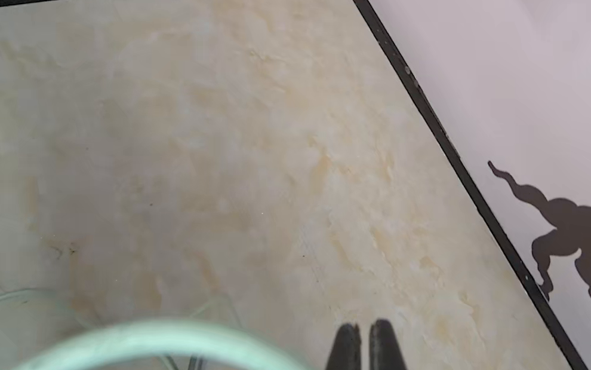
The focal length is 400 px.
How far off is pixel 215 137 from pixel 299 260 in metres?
0.17

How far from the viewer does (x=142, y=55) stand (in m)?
0.53

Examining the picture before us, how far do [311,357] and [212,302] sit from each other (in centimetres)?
11.5

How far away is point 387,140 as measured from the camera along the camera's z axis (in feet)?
1.85

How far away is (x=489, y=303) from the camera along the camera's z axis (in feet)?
1.70

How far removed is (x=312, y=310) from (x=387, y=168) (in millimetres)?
197

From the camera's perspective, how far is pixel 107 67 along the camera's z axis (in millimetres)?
511

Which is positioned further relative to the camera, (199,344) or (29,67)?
(29,67)

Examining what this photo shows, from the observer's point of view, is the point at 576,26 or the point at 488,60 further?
the point at 488,60

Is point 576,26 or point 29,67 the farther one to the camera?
point 29,67

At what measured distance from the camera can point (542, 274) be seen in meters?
0.55

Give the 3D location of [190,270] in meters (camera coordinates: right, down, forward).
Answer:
(-0.103, 0.077, 0.459)

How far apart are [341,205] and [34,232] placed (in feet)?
1.02

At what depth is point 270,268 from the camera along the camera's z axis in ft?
1.56

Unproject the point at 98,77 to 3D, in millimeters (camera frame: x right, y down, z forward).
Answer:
(-226, -122, 505)

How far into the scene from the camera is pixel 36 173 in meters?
0.46

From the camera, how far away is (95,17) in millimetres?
530
